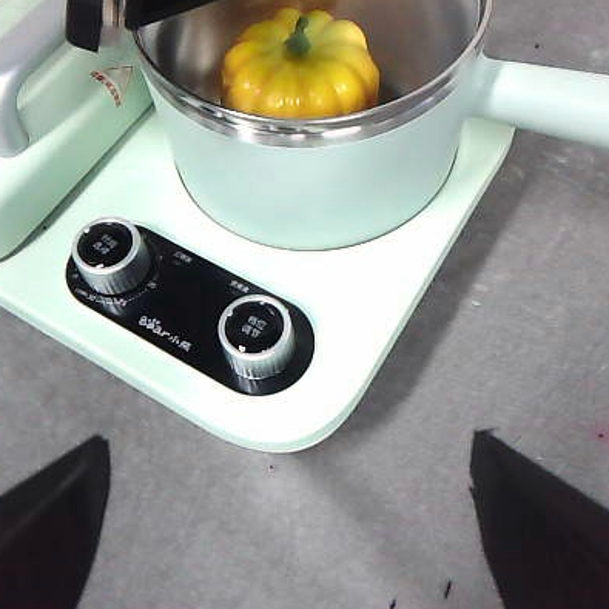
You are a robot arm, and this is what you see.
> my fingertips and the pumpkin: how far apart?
10.1 inches.
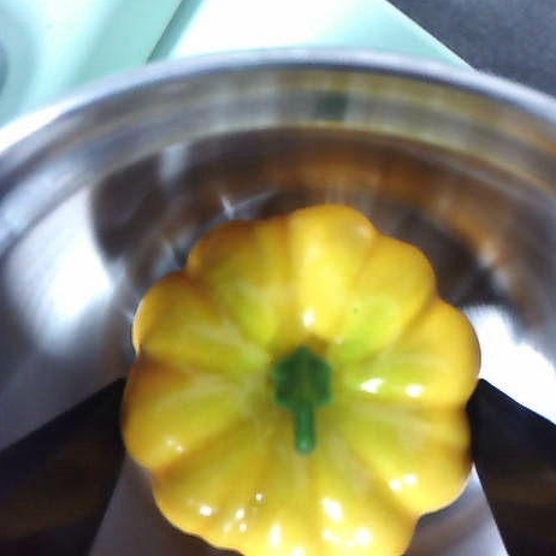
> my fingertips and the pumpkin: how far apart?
0.8 inches.
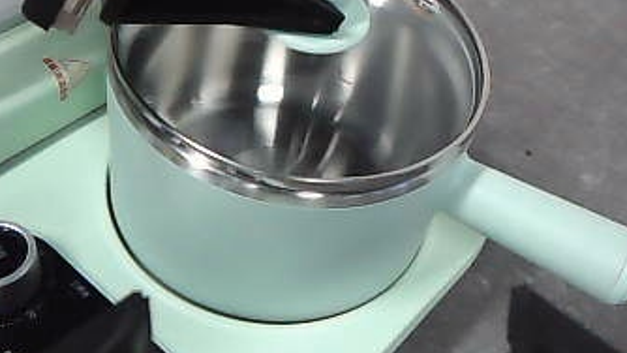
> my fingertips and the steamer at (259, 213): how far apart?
7.1 inches.
